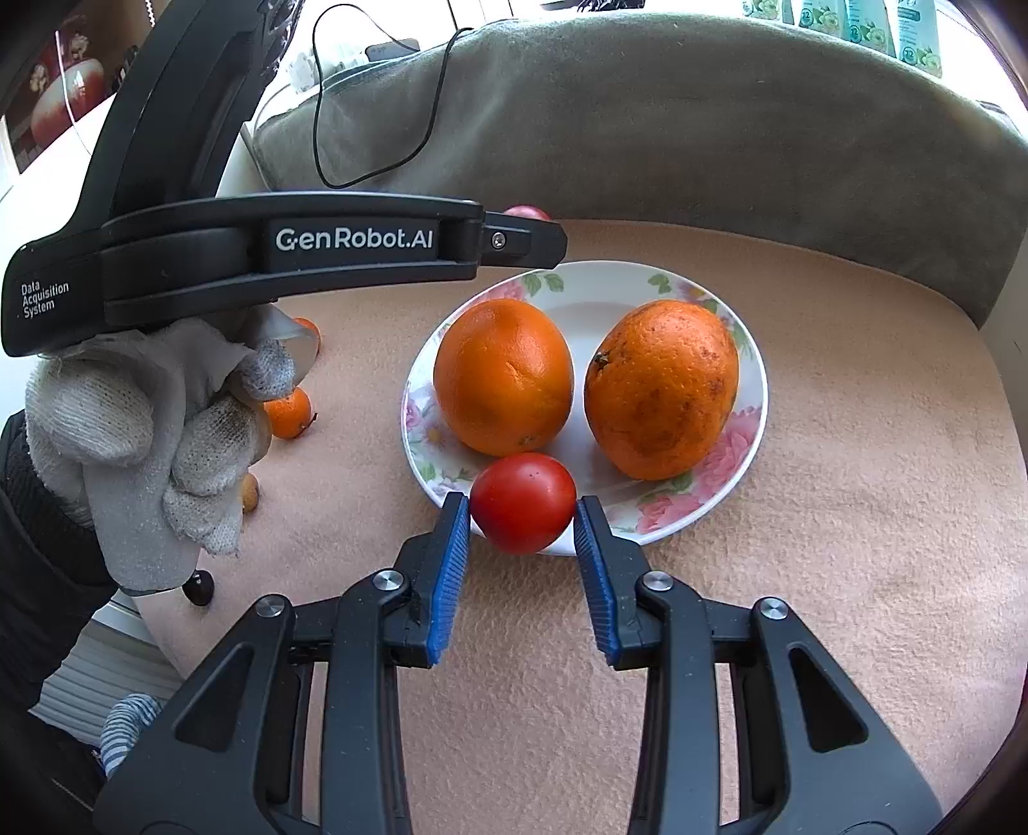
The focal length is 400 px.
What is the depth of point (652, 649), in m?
0.062
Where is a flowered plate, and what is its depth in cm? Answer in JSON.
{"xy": [583, 297], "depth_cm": 23.8}
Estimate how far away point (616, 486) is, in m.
0.165
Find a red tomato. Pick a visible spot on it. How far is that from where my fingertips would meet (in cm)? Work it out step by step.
Where the fingertips would meet: at (520, 515), depth ~ 12.9 cm
Red tomato: at (522, 500), depth ~ 11.1 cm
Forward = object depth - fingertip depth = 11.1 - 12.9 = -1.8 cm
Right of the fingertips ~ 0.0 cm
Down from the fingertips ~ -1.0 cm
Total distance = sqrt(forward**2 + right**2 + down**2) = sqrt((-1.8)**2 + 0.0**2 + (-1.0)**2) = 2.1 cm
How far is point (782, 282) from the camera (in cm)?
22.2
